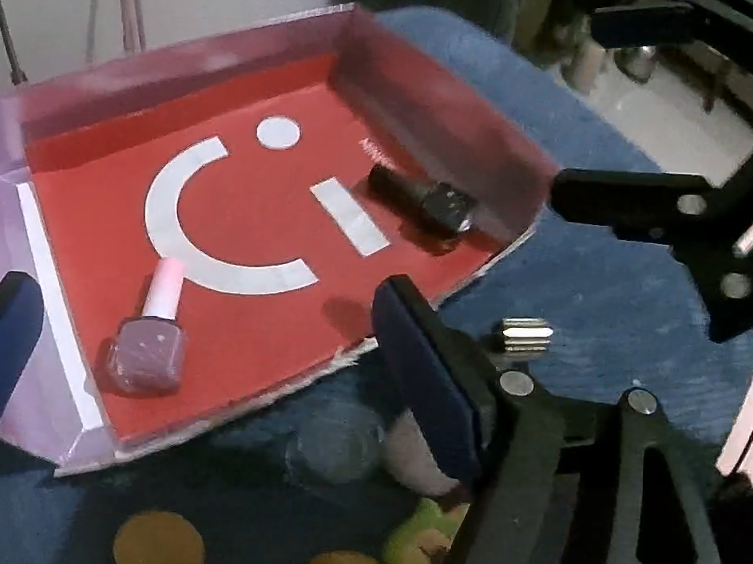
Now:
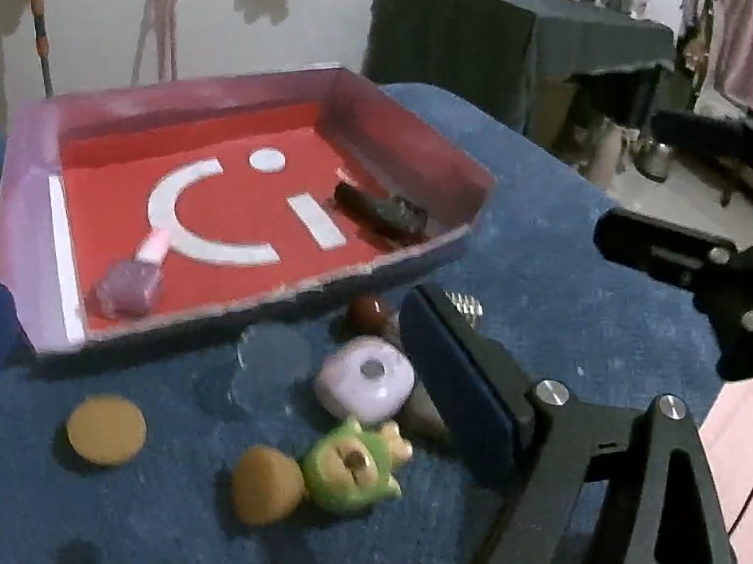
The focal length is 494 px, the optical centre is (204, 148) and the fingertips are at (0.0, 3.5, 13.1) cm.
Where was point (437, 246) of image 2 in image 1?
[503, 256]
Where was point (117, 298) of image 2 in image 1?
[136, 376]
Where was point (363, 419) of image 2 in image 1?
[438, 497]
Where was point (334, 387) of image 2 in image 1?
[406, 466]
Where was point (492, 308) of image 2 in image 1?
[551, 316]
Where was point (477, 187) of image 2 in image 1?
[523, 159]
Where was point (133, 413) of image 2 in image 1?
[185, 528]
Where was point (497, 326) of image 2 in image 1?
[562, 341]
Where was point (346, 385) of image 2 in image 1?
[419, 462]
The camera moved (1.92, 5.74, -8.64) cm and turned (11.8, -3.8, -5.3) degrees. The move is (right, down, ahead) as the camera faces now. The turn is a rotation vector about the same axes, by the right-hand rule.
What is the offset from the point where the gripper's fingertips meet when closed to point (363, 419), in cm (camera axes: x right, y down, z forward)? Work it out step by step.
Match in image 1: (438, 497)
Lens distortion: too large to triangulate
Depth ≈ 20.2 cm
Right of the camera ≈ 7.7 cm
Down from the camera ≈ 13.0 cm
From the fingertips = (right, down, depth) - fingertips = (7.7, 13.0, 20.2) - (0.0, 3.5, 13.1) = (7.7, 9.5, 7.1) cm
Between the fingers? no
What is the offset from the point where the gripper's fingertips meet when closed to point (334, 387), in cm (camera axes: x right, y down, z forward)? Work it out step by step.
Match in image 1: (406, 466)
Lens distortion: too large to triangulate
Depth ≈ 21.7 cm
Right of the camera ≈ 6.4 cm
Down from the camera ≈ 11.8 cm
From the fingertips = (right, down, depth) - fingertips = (6.4, 11.8, 21.7) - (0.0, 3.5, 13.1) = (6.4, 8.3, 8.6) cm
Between the fingers? no
